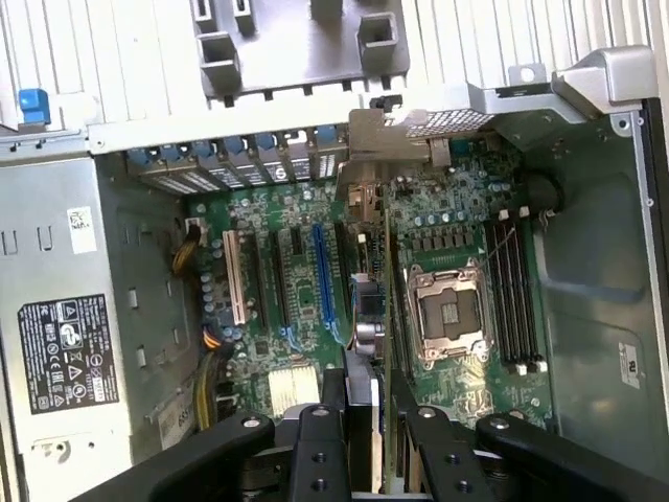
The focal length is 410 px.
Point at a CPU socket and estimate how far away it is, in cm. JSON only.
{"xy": [446, 300], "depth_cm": 39.2}
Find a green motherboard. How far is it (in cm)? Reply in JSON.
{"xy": [440, 213], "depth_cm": 39.3}
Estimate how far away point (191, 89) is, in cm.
40.3
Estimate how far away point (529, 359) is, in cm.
38.9
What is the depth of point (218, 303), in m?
0.383
